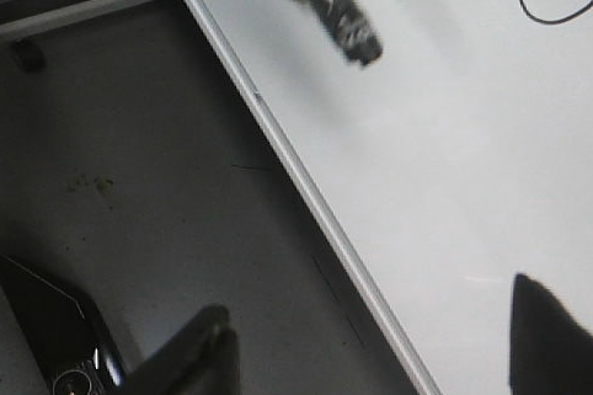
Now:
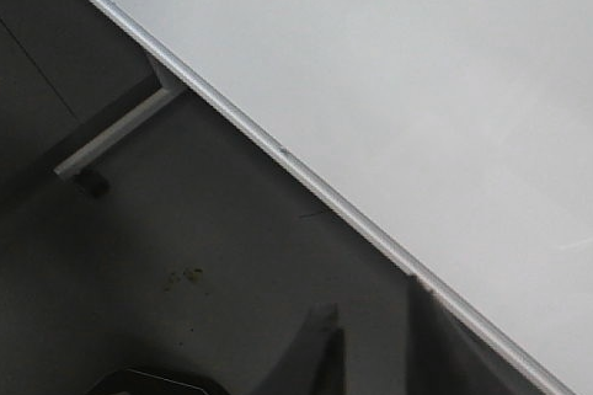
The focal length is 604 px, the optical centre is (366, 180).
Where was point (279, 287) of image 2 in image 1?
[188, 226]
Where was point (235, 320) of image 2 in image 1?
[132, 244]
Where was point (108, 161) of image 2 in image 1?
[54, 40]
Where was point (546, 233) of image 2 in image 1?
[484, 263]
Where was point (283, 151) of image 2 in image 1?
[256, 96]
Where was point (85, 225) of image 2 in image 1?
[7, 96]
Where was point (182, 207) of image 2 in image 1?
[116, 114]
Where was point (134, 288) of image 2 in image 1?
[37, 177]
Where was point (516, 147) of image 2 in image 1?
[486, 174]
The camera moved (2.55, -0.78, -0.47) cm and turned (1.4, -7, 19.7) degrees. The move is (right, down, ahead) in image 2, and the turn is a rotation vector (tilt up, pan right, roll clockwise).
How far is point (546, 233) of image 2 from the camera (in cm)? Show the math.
Same point in image 1: (484, 263)
Lens distortion: small
Without the rotation = (484, 263) rotated by (-1.4, 7, -19.7) degrees = (587, 222)
Shift in x = 587 - 546 = 41 px
Pixels from centre = 587 - 366 = 221 px
Depth = (focal length * move right - pixels from centre * move ahead) / shift = (604 * 2.55 - 221 * (-0.47)) / 41 = (1540.2 - (-103.87)) / 41 = 1644.07 / 41 = 40.1 cm
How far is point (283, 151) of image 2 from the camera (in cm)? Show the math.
Same point in image 1: (256, 96)
Lens distortion: small
Without the rotation = (256, 96) rotated by (-1.4, 7, -19.7) degrees = (311, 141)
Shift in x = 311 - 283 = 28 px
Pixels from centre = 311 - 366 = -55 px
Depth = (focal length * move right - pixels from centre * move ahead) / shift = (604 * 2.55 - (-55) * (-0.47)) / 28 = (1540.2 - 25.85) / 28 = 1514.35 / 28 = 54.1 cm
